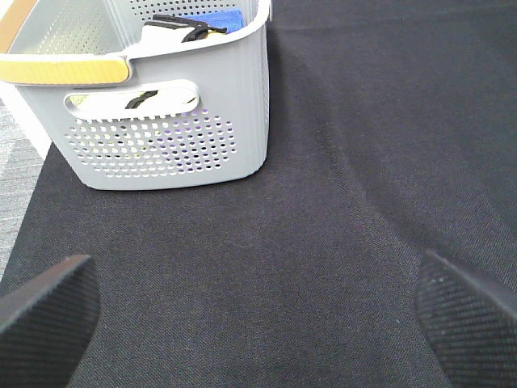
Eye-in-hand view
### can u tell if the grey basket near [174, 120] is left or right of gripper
Left

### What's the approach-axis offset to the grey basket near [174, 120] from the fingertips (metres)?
0.270 meters

